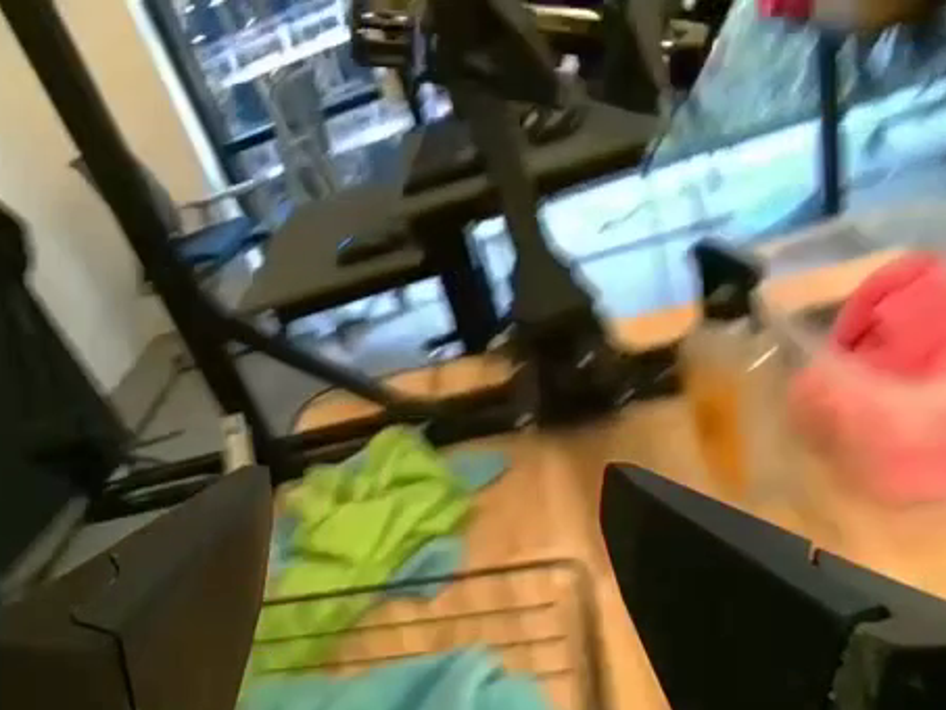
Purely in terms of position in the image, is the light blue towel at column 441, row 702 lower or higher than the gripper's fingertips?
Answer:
lower
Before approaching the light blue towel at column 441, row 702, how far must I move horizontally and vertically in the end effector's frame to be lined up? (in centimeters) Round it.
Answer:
right 3, then down 29
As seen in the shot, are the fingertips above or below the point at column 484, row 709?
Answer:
above
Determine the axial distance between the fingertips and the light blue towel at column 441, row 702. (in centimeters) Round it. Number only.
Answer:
23
